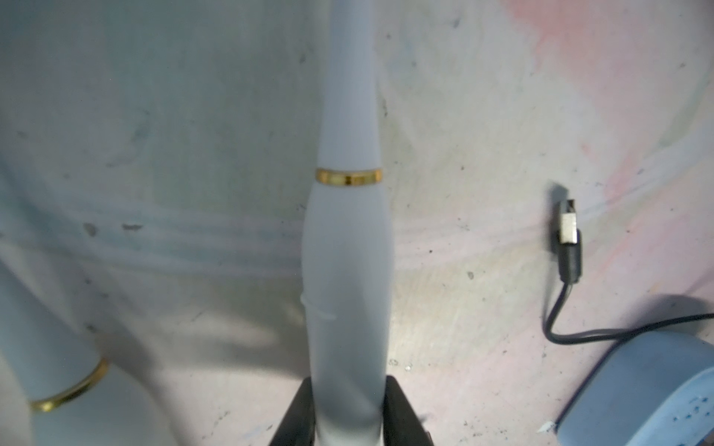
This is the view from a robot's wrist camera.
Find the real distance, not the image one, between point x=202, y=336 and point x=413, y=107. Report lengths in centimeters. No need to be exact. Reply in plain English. 9 cm or so.
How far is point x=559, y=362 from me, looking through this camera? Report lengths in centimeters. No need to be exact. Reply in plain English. 14 cm or so.
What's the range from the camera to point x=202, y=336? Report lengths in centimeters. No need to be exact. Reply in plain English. Maybe 8 cm.
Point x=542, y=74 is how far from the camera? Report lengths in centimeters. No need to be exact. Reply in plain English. The depth is 8 cm.
